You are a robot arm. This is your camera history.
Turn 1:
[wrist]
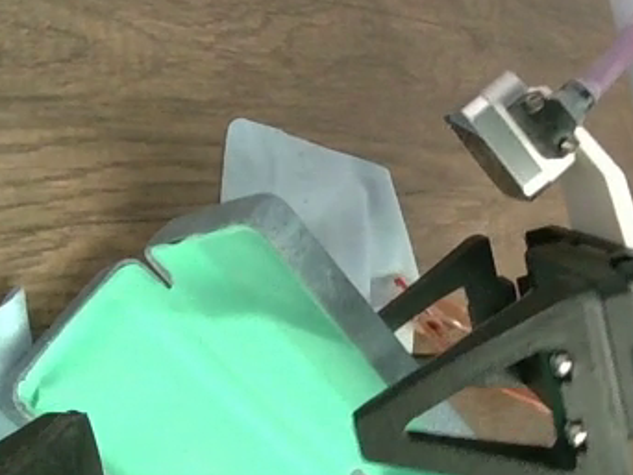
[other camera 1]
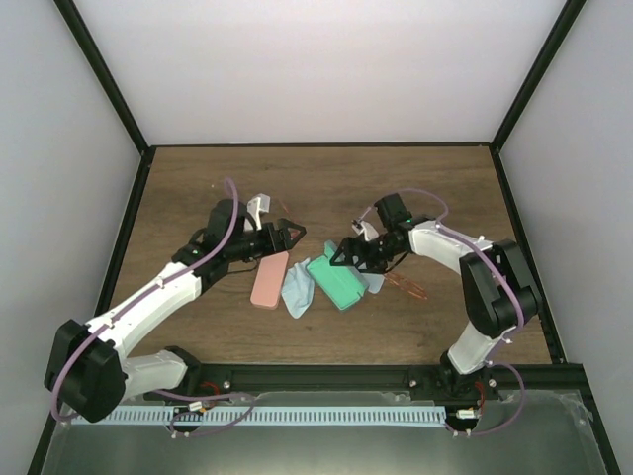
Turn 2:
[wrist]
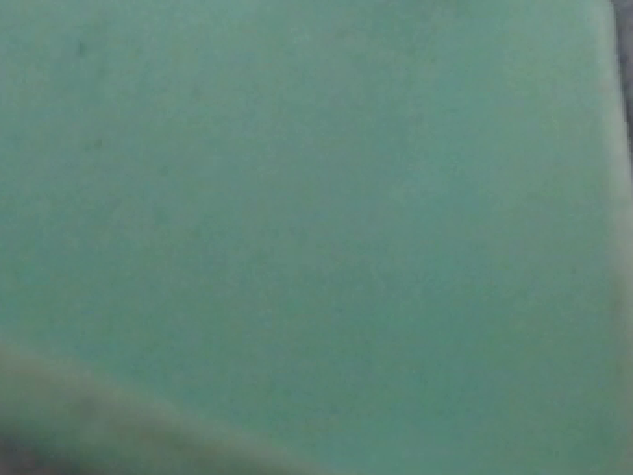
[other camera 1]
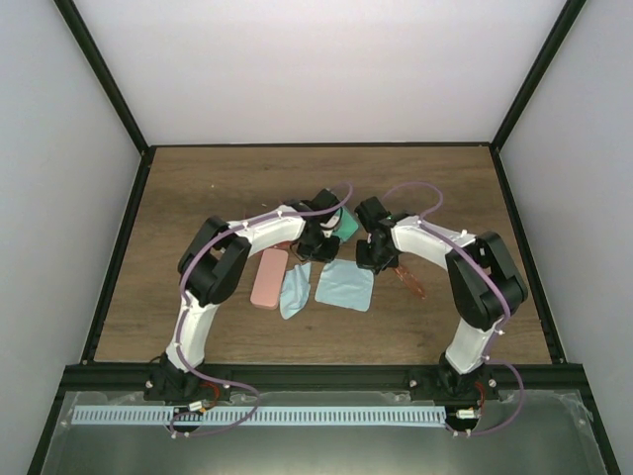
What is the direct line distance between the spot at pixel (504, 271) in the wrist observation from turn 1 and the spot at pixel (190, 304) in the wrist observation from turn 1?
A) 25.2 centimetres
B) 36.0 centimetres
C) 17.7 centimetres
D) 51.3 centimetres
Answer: A)
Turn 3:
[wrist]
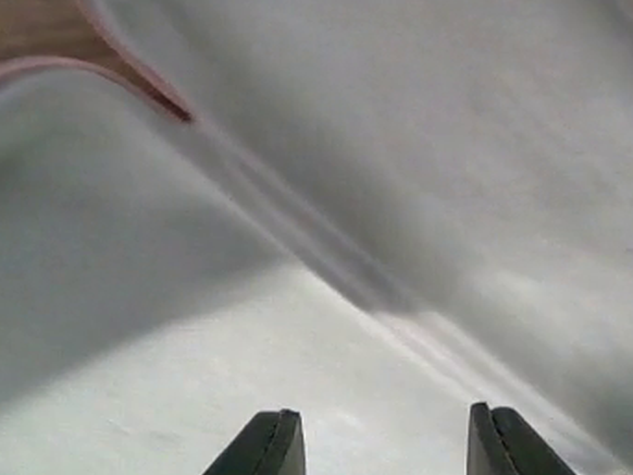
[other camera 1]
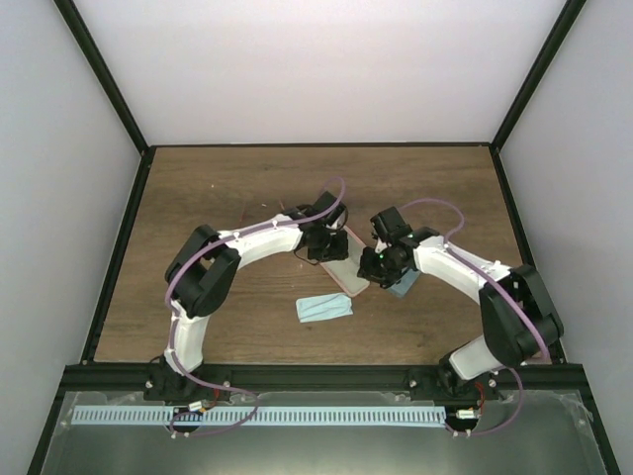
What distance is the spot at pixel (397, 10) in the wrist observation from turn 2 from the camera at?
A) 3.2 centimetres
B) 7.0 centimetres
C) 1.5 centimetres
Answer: B)
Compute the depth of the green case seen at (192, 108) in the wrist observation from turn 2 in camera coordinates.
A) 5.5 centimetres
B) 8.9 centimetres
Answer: A)
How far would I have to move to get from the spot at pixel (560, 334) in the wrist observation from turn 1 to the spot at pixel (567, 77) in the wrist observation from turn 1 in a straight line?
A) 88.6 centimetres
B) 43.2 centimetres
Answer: B)
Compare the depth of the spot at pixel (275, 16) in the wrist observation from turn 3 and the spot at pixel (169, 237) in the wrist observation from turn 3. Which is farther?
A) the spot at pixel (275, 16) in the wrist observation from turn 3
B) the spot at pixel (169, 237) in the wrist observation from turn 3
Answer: B)
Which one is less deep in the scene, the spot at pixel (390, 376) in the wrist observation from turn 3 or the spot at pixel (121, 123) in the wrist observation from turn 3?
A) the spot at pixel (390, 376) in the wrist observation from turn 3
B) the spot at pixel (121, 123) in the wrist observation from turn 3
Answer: B)
